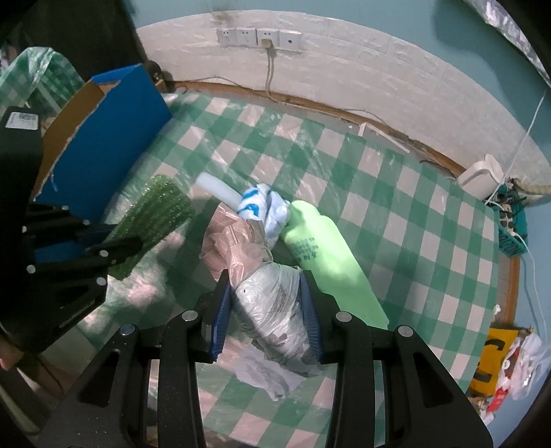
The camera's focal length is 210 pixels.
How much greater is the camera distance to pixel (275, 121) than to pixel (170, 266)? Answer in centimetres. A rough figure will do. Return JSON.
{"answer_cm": 5}
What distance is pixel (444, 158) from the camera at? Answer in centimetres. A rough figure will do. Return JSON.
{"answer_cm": 64}
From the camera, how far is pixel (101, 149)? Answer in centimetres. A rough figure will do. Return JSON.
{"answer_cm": 20}
